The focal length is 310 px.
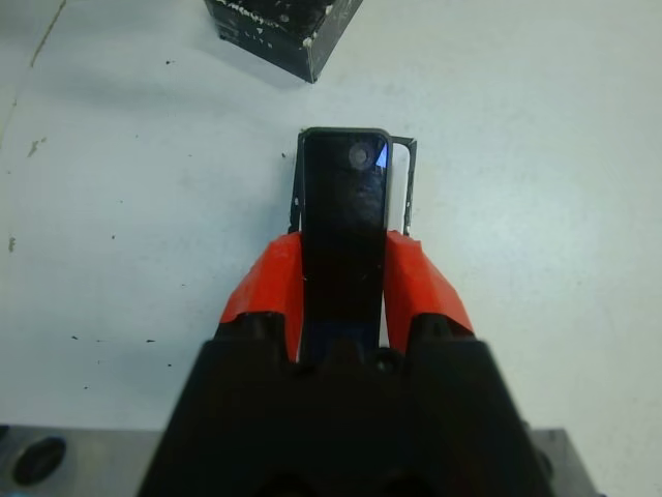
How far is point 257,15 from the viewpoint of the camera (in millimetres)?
130

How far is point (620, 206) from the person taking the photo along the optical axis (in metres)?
0.151

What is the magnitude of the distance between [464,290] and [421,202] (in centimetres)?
4.7

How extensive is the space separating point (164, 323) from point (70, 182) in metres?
0.082

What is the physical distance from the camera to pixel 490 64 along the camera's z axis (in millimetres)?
155

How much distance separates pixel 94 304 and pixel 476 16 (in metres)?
0.236

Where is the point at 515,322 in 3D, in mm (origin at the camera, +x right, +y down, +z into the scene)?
(82, 26, 145)

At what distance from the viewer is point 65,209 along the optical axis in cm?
14.5

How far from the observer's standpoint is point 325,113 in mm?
152

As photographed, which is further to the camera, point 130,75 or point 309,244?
point 130,75

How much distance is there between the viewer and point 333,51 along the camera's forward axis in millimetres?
154

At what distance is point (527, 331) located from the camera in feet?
0.476

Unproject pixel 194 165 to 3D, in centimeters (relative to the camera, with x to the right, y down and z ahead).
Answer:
(-7.0, -4.9, 14.8)

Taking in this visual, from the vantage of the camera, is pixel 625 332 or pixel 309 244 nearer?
pixel 309 244

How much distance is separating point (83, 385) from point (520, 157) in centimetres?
23.3

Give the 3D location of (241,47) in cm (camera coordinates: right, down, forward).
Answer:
(-5.0, -11.0, 15.2)

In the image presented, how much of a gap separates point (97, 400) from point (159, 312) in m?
0.048

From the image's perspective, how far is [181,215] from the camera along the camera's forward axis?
14.6 centimetres

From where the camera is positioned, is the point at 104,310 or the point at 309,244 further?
the point at 104,310

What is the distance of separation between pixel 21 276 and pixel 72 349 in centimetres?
4.3

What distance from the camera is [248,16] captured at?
0.131m
